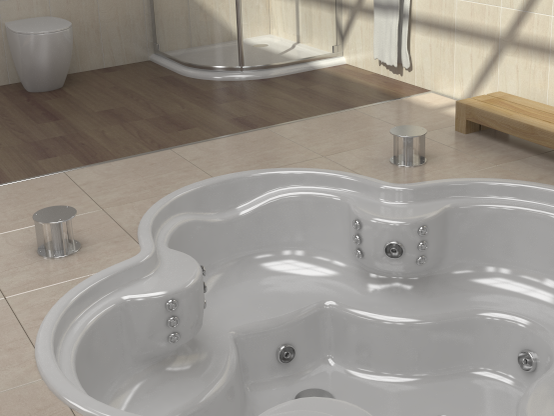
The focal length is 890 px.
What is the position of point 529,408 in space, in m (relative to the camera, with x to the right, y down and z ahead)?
(0.76, 0.60, 2.81)

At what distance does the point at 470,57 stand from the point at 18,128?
7.44 feet

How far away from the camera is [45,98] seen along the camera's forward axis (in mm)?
4859

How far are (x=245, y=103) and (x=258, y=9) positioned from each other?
664mm

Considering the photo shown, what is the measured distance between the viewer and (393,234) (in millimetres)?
3297

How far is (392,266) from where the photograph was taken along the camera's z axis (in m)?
3.36

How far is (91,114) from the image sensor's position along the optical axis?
14.9 feet

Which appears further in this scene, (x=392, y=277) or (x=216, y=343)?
(x=392, y=277)

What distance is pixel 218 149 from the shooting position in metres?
3.94

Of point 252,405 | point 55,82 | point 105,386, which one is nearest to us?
point 105,386

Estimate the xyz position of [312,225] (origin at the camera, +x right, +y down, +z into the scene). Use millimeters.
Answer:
(143, 69, 3614)

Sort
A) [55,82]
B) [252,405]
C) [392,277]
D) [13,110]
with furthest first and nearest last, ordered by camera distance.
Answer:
[55,82], [13,110], [392,277], [252,405]

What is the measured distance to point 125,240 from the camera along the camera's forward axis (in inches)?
121

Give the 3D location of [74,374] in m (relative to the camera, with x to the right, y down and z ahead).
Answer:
(-0.55, 0.45, 2.42)

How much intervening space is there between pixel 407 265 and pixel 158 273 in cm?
97

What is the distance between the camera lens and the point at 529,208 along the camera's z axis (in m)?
3.35

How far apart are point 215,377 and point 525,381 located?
114cm

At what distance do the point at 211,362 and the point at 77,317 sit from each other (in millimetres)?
584

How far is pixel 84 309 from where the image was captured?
2720 mm

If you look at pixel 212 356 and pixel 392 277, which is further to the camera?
pixel 392 277

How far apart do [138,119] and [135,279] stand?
1.69 metres

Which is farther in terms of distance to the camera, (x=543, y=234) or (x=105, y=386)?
(x=543, y=234)

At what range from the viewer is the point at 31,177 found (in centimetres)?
369
